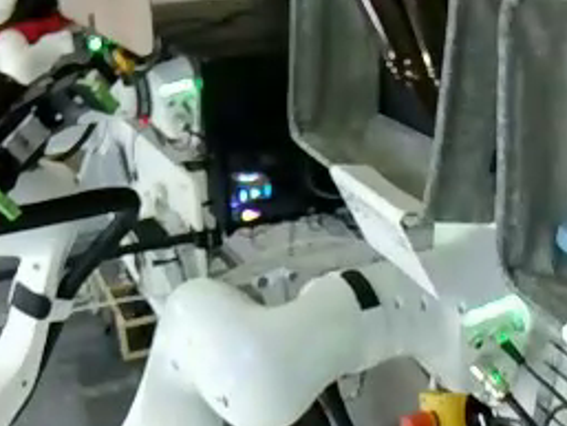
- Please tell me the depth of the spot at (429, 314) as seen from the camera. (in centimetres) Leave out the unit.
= 88.0
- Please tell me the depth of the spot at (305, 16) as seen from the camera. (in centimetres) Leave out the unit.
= 80.1
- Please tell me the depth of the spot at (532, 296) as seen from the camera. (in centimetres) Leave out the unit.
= 53.8
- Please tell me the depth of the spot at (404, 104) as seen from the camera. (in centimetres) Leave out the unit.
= 78.5
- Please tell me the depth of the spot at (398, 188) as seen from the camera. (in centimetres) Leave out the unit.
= 69.3
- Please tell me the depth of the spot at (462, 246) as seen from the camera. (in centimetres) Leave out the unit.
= 86.2
